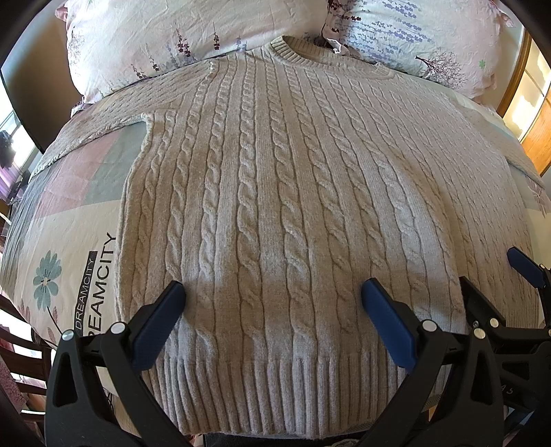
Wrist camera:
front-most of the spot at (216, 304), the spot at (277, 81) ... The spot at (216, 304).
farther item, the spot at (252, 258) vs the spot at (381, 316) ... The spot at (252, 258).
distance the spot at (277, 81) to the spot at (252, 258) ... 195 mm.
